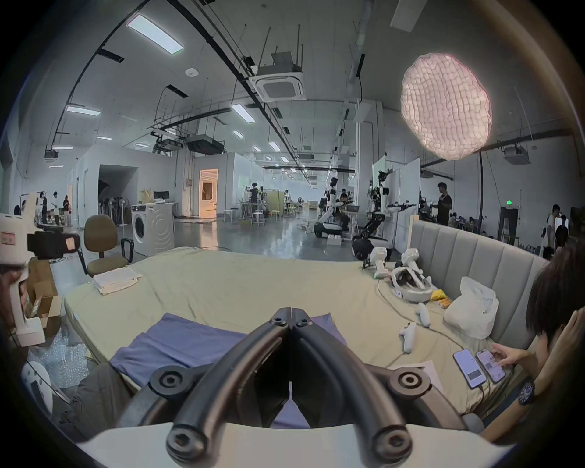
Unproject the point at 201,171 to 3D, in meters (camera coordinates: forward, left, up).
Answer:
(6.762, 4.081, 2.808)

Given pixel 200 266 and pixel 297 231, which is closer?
pixel 200 266

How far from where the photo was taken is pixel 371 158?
5.465 meters

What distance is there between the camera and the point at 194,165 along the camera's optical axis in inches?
265.92

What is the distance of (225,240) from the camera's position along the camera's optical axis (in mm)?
3702

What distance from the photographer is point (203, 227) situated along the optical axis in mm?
5092

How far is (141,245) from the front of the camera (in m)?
2.114

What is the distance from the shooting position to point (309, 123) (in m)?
7.091

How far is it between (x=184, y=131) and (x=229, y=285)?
829.4 centimetres

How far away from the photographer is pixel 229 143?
703.8 cm

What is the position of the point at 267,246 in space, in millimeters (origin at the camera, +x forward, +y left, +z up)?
(3411, 507, -234)

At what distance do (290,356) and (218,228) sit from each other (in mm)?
5348

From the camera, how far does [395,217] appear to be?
3301mm

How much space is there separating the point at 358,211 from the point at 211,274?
3.887 meters

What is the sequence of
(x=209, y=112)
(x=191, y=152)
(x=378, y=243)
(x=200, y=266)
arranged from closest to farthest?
(x=200, y=266) < (x=378, y=243) < (x=209, y=112) < (x=191, y=152)

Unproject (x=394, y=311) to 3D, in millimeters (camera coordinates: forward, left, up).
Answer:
(607, -431, -327)

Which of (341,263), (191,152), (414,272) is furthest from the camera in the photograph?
(191,152)

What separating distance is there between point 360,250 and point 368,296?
2.077 meters

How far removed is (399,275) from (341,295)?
1.223 feet

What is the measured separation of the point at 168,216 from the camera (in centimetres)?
236.9

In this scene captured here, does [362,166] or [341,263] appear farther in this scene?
[362,166]

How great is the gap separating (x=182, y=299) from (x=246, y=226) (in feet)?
16.392

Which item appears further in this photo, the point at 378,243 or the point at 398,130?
the point at 398,130
